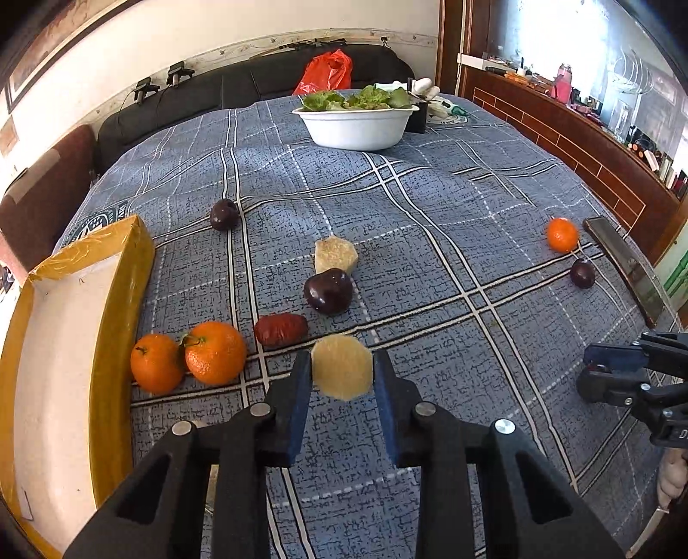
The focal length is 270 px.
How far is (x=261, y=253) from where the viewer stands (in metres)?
0.196

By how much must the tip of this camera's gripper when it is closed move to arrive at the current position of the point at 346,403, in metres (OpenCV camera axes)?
(0.002, 0.026, 0.001)

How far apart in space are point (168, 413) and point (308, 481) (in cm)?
9.3

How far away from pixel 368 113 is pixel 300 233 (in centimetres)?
13.9

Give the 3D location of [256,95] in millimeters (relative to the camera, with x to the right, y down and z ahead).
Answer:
(-425, -963, 1000)

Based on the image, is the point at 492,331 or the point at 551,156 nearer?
the point at 492,331

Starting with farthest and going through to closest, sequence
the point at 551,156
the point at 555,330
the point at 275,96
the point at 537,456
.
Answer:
the point at 275,96
the point at 551,156
the point at 555,330
the point at 537,456

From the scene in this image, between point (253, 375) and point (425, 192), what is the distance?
214 millimetres

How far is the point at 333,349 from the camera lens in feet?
0.366

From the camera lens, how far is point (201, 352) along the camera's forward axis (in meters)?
0.119

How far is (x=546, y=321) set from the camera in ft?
0.500

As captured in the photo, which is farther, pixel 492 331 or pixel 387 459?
pixel 492 331

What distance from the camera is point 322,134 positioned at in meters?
0.253

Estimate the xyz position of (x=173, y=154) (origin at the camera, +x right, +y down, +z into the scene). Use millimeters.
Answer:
(-292, -233, 342)

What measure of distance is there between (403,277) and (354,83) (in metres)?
1.387

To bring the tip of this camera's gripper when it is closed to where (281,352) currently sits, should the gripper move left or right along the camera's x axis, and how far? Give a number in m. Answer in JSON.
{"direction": "left", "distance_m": 0.036}

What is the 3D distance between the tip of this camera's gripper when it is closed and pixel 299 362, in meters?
0.030

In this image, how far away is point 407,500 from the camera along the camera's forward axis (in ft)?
0.318

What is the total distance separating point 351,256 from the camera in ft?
0.578

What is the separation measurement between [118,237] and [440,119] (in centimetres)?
50.2

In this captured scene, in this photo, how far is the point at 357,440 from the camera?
0.392 ft

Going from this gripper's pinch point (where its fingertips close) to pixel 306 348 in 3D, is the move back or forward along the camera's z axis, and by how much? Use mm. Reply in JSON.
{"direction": "forward", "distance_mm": 22}

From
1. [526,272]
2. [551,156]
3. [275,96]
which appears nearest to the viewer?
[526,272]

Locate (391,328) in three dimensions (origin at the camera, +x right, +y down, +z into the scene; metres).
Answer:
(0.030, 0.024, 0.157)

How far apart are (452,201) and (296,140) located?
0.229 m

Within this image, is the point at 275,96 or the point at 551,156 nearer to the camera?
the point at 551,156

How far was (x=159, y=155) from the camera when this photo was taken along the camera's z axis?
34.9cm
